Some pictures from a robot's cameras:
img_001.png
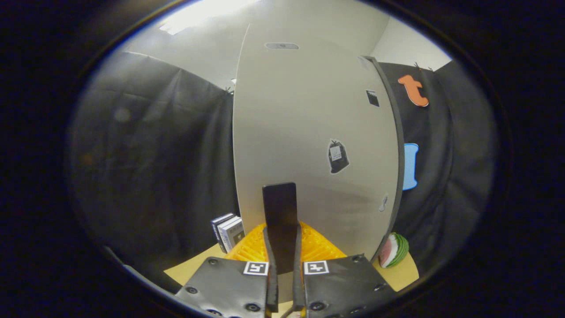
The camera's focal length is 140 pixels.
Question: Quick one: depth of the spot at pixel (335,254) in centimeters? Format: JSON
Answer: {"estimate_cm": 7.2}

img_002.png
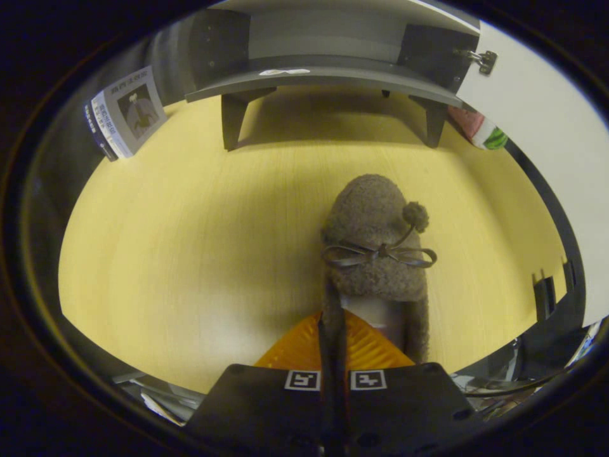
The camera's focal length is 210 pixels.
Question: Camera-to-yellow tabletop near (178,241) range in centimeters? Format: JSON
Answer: {"estimate_cm": 21.4}

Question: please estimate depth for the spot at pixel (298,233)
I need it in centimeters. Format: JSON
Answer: {"estimate_cm": 21.2}

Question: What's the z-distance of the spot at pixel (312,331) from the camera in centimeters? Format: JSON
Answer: {"estimate_cm": 11.7}

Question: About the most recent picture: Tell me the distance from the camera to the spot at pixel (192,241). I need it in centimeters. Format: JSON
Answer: {"estimate_cm": 21.4}

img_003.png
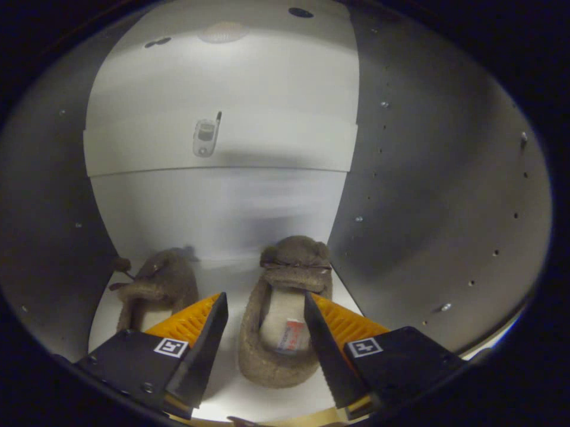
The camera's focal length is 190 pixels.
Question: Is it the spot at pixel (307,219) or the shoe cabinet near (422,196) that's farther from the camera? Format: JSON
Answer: {"estimate": "spot at pixel (307,219)"}

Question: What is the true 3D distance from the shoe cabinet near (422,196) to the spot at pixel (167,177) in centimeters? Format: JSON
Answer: {"estimate_cm": 27.0}

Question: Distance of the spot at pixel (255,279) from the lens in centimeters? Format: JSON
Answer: {"estimate_cm": 25.4}

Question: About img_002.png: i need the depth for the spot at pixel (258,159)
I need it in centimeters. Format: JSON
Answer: {"estimate_cm": 26.7}

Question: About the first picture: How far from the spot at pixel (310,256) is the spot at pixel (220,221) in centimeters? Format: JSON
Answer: {"estimate_cm": 18.6}

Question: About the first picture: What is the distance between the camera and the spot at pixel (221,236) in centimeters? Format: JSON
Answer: {"estimate_cm": 19.8}

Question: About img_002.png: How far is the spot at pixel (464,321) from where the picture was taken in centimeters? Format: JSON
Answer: {"estimate_cm": 15.2}

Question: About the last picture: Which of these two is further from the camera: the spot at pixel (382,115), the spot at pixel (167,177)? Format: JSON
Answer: {"estimate": "spot at pixel (167,177)"}

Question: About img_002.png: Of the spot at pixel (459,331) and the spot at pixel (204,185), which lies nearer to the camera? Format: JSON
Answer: {"estimate": "spot at pixel (459,331)"}

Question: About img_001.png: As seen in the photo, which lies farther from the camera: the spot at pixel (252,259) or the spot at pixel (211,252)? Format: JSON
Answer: {"estimate": "spot at pixel (211,252)"}

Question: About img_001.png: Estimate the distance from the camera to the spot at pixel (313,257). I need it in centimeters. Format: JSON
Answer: {"estimate_cm": 7.3}

